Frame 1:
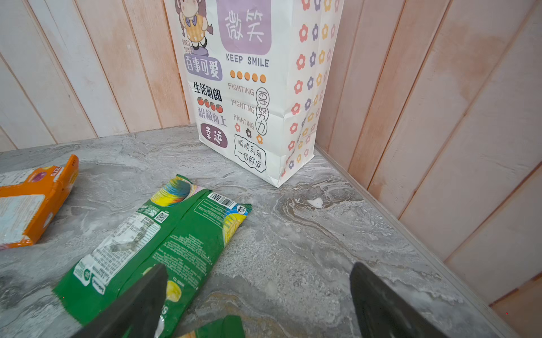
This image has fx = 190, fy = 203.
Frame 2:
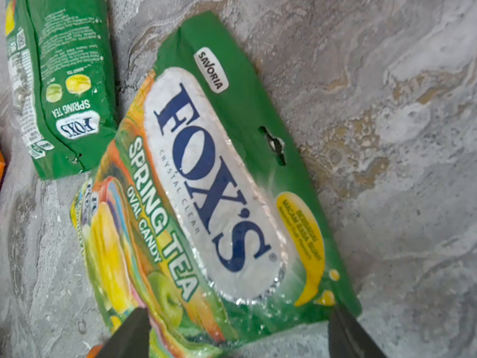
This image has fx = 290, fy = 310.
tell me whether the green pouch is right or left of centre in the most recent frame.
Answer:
left
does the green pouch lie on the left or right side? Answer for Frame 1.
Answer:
left
